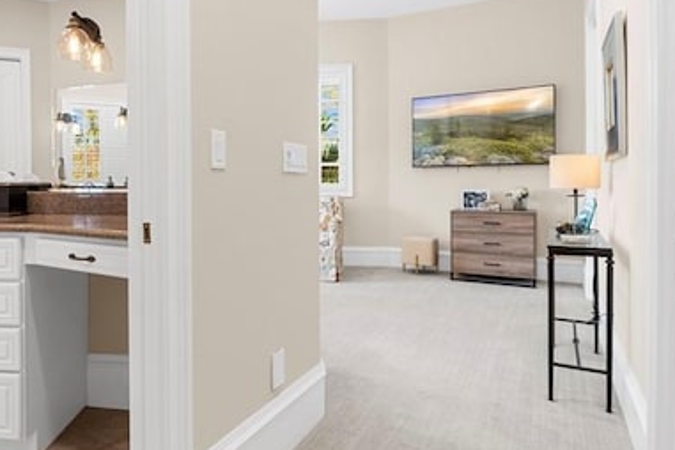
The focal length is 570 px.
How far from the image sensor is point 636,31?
241 centimetres

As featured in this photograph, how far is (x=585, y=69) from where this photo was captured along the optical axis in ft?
19.3

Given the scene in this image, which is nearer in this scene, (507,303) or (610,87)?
(610,87)

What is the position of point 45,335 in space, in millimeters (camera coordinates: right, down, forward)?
(-1152, 440, 2148)

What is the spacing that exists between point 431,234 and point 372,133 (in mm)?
1365

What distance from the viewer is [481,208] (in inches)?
250

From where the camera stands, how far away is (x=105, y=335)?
2.58 m

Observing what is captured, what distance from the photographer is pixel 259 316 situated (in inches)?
81.3

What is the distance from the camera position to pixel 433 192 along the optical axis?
678 cm

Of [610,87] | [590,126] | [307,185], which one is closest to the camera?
[307,185]

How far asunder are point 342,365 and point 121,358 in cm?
127

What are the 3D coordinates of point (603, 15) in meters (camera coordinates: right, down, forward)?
(1.66, -1.35, 3.88)

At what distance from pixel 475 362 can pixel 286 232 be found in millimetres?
1712

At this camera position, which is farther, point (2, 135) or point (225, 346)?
point (2, 135)

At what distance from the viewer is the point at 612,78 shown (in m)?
3.06

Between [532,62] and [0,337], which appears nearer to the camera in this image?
[0,337]

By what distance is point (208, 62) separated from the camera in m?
1.67

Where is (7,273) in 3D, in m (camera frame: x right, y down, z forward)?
(-1.22, 0.18, 1.98)

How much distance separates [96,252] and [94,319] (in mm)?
887

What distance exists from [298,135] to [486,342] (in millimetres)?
2174

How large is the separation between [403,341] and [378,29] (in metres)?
4.30

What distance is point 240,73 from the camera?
1866mm

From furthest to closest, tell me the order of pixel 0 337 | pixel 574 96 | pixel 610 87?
pixel 574 96 → pixel 610 87 → pixel 0 337
